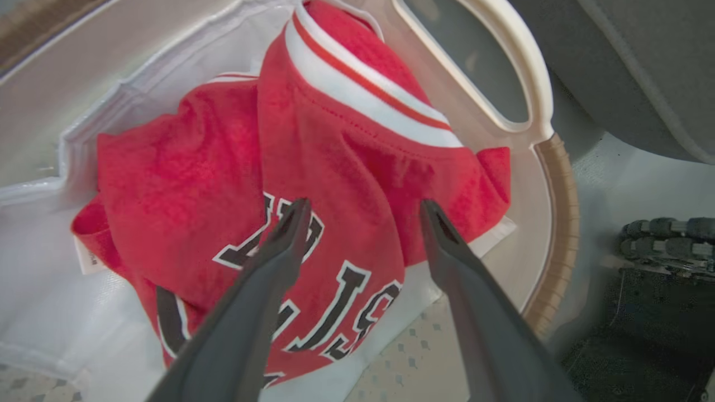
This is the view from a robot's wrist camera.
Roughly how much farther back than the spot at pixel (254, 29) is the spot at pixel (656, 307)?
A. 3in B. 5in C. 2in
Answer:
B
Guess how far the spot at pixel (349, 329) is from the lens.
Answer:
5in
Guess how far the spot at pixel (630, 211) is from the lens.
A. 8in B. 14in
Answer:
B
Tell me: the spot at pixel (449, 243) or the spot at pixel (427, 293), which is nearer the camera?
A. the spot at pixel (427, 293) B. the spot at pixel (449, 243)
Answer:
B
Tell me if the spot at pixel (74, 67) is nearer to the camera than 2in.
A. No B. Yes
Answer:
A
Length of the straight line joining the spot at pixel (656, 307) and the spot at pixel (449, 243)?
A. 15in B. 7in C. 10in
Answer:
A
